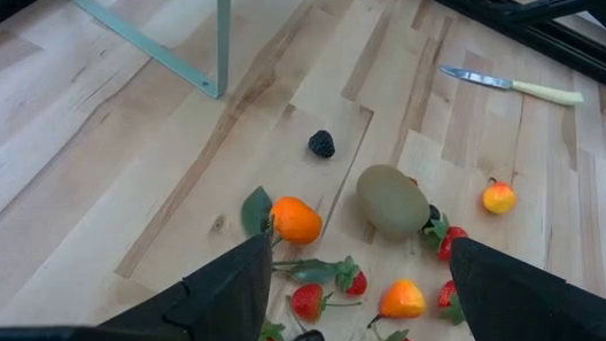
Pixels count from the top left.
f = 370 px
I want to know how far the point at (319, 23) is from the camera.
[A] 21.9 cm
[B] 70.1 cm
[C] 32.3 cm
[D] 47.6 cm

[D]

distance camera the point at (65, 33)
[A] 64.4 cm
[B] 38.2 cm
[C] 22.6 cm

[B]

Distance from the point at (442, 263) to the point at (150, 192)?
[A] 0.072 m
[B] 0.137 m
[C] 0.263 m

[C]

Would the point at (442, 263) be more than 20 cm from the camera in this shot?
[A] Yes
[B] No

[A]

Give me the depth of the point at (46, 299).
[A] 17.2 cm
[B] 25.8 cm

[B]

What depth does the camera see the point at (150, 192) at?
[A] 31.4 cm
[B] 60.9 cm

[A]

